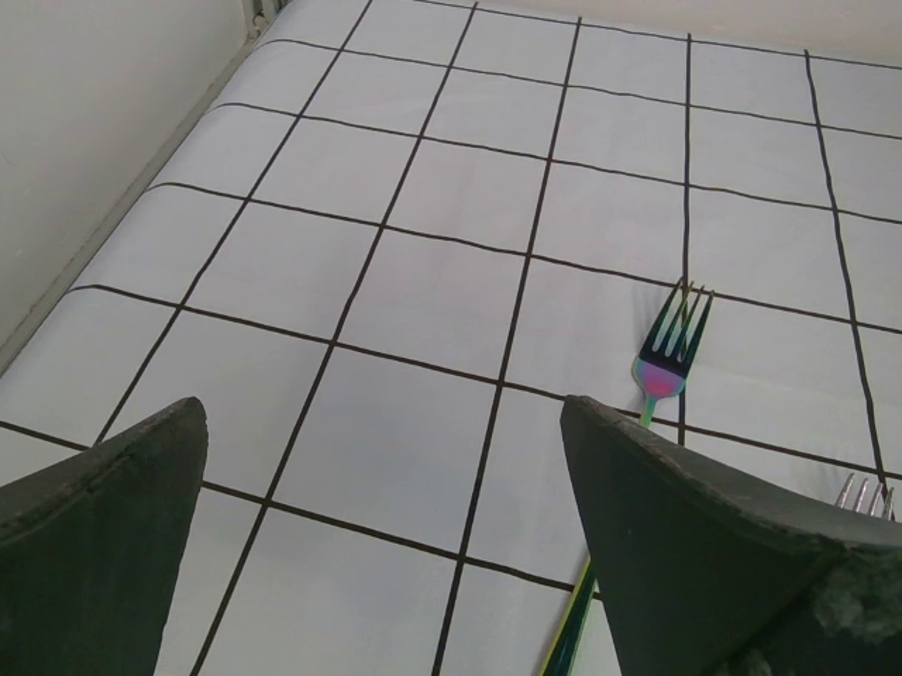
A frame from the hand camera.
sideways move to the silver fork at (882,493) - right by 206 mm
sideways move to the iridescent fork at (675,334) - right by 141 mm
gripper approach distance the silver fork at (882,493) - 27 mm
